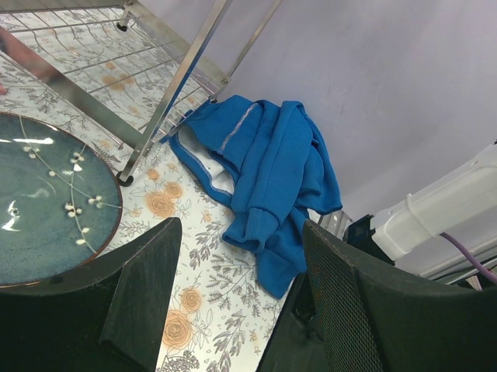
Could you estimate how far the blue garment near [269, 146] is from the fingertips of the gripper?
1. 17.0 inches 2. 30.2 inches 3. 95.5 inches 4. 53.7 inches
1

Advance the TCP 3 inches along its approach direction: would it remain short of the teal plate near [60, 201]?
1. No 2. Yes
2

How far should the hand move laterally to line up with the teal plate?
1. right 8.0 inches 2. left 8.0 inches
2

